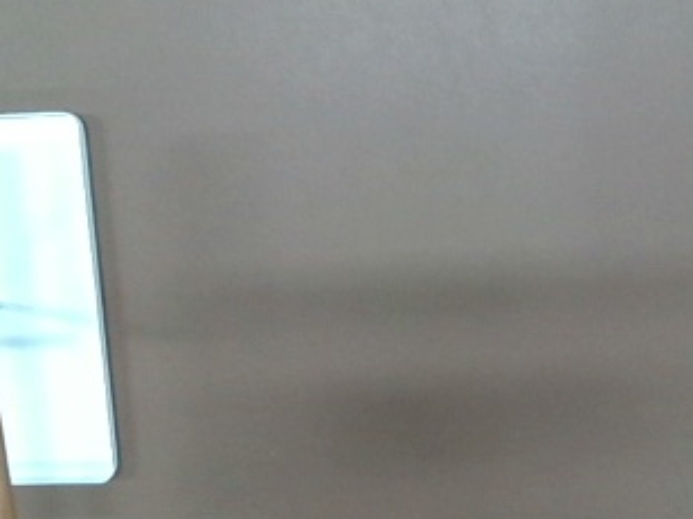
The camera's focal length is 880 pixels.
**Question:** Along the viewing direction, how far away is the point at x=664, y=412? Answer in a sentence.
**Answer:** In this image, the depth of the point at x=664, y=412 is roughly 52.6 cm.

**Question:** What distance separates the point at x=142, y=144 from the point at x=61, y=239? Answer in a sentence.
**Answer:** The segment joining the point at x=142, y=144 and the point at x=61, y=239 has a length of 7.9 cm.

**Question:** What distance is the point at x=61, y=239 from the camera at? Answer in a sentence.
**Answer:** The point at x=61, y=239 has a depth from the camera of 56.0 cm.

